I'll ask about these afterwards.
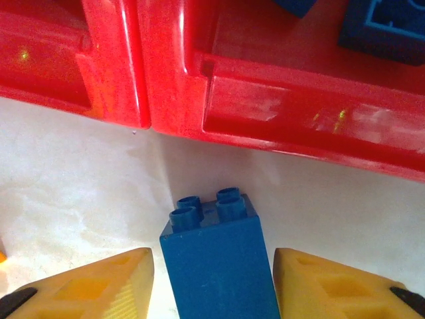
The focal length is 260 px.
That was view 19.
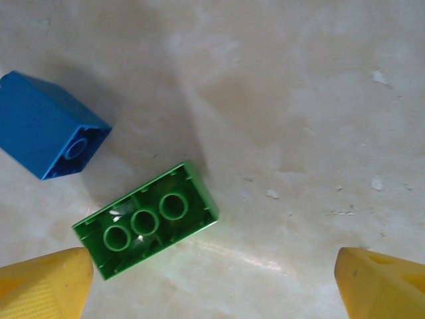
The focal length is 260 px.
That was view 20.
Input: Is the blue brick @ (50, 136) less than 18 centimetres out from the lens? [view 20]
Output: yes
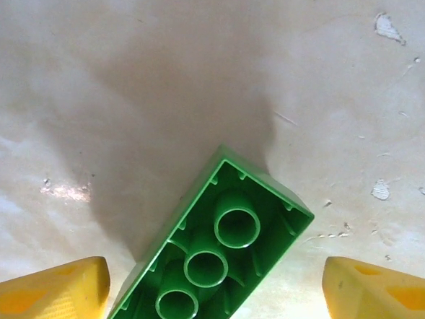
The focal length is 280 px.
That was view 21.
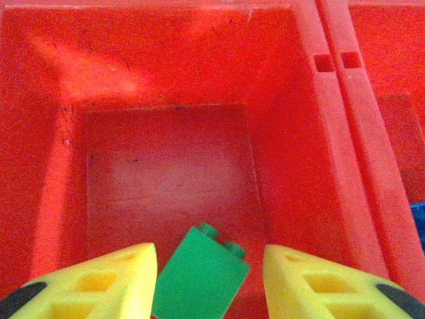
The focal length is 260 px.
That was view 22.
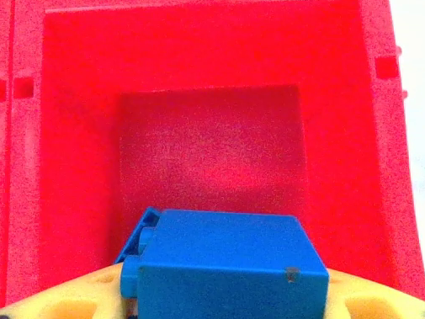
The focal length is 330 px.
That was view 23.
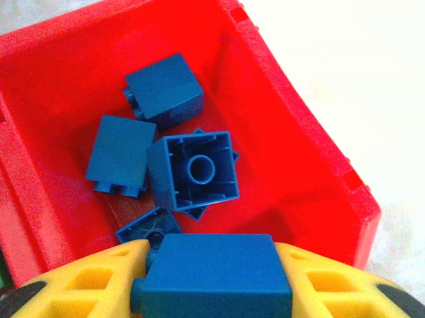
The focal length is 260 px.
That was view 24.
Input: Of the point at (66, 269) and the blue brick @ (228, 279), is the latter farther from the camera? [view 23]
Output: no
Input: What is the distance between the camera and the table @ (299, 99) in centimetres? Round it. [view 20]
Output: Somewhere near 14 centimetres.
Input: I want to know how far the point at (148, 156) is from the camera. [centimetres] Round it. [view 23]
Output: Approximately 17 centimetres.
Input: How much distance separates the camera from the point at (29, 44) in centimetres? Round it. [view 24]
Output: About 11 centimetres.
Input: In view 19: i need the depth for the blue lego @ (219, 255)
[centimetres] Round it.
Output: About 8 centimetres.
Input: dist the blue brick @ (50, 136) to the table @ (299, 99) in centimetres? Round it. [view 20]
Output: Roughly 12 centimetres in a straight line.
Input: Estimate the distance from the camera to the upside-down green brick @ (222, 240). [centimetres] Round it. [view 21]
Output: 8 centimetres, roughly.
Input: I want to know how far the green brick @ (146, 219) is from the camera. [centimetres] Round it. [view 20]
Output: The green brick @ (146, 219) sits about 13 centimetres away.
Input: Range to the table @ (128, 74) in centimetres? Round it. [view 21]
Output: Roughly 9 centimetres from the viewpoint.
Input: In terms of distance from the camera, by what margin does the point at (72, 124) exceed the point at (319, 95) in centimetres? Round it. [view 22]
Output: The point at (72, 124) sits 5 centimetres further back.
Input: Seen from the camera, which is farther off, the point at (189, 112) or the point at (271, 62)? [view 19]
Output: That would be the point at (271, 62).
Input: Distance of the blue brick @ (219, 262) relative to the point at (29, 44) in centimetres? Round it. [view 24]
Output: It comes to 11 centimetres.
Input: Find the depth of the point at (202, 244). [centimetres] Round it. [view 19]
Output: 8 centimetres.
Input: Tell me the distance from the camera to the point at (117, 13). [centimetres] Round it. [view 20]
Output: Its depth is about 14 centimetres.
